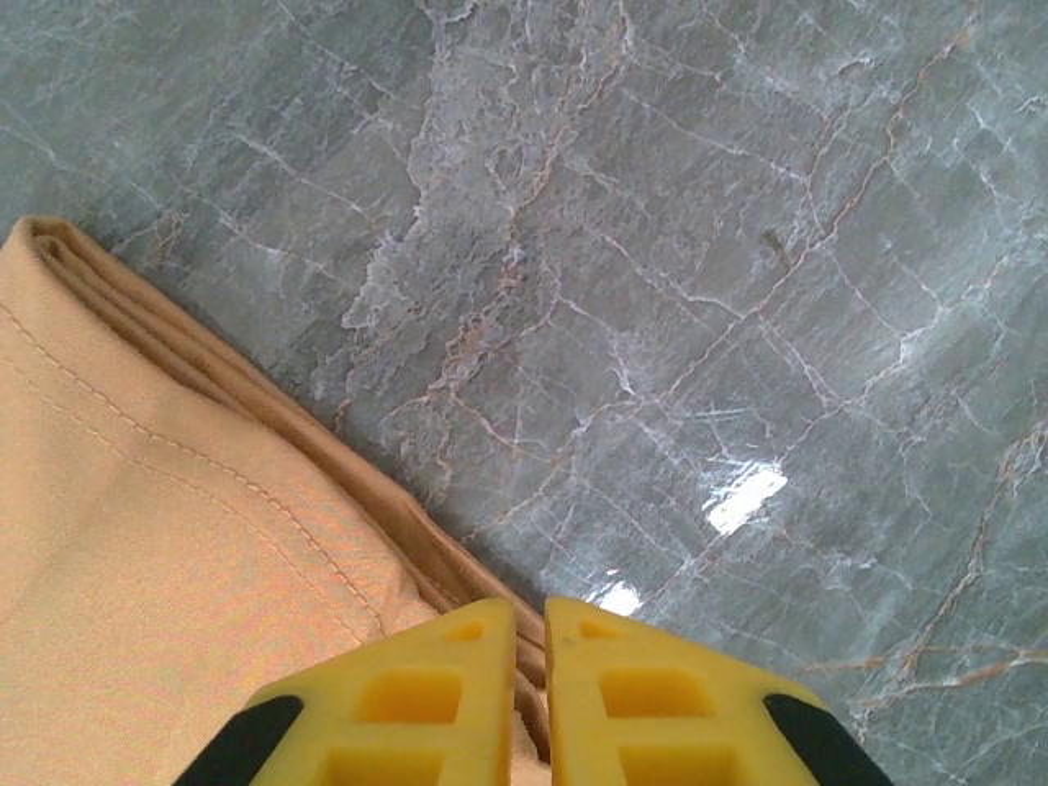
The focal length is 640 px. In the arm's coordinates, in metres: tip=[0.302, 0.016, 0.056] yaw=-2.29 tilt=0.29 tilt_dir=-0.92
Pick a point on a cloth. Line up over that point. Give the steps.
Cloth: at (202, 547)
Spot straight below the gripper: (520, 518)
Error right in the picture ≈ -0.063 m
Error up in the picture ≈ -0.002 m
Picture right, in the arm's axes = (cos(yaw), sin(yaw)) = (cos(-2.29), sin(-2.29)) = (-0.659, -0.752)
Picture up, in the arm's axes = (-sin(yaw), cos(yaw)) = (0.752, -0.659)
Move = error right × picture right + error up × picture up = -0.063 × (-0.659, -0.752) + (-0.002) × (0.752, -0.659) = (0.040, 0.049) m
Goal = tip + move = (0.302, 0.016) + (0.040, 0.049) = (0.342, 0.065) m
Length of the move = √(0.040² + 0.049²) = 0.063 m
Lined up to begin with (within 0.02 m)? 0.063 ≥ 0.02, so no
